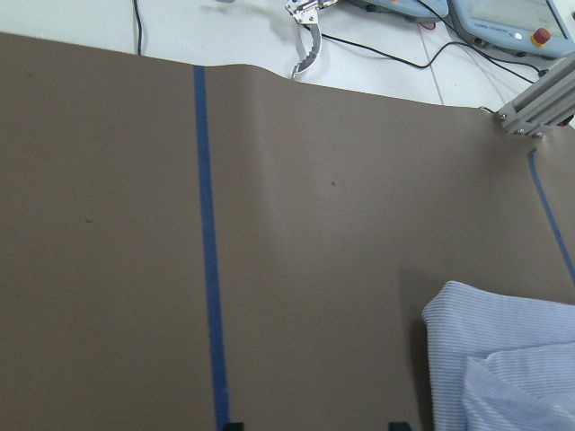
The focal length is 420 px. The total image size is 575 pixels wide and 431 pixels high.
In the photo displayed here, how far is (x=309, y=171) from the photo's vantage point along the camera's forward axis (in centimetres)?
38.6

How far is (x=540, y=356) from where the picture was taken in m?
0.386

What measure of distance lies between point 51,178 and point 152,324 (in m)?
0.129

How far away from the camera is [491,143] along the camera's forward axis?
19.53 inches

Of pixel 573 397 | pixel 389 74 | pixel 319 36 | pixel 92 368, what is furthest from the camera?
pixel 389 74

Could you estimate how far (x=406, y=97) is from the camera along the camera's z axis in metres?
0.639

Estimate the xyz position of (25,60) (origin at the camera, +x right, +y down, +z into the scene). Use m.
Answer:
(-0.209, -0.125, 0.331)

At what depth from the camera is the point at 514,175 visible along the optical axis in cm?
48.8

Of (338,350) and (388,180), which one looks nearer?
(338,350)

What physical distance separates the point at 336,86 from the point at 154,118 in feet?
1.050

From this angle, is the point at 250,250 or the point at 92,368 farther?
the point at 250,250

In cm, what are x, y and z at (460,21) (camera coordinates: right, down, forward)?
(30.3, -34.6, 73.2)

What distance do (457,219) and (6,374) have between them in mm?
397

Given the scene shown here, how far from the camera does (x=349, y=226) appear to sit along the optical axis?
0.377 meters

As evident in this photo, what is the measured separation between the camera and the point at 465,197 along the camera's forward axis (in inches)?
17.54

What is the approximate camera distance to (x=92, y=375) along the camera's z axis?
262mm

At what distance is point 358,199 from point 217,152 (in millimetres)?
137

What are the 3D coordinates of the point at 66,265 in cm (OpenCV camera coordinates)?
(-15.0, 3.2, 28.2)

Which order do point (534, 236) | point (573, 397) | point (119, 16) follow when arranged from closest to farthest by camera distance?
point (573, 397), point (534, 236), point (119, 16)

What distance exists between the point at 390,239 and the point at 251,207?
0.442 feet

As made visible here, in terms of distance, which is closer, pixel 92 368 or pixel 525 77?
pixel 92 368

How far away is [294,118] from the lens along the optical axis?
405mm

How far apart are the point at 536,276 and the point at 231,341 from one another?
12.97 inches
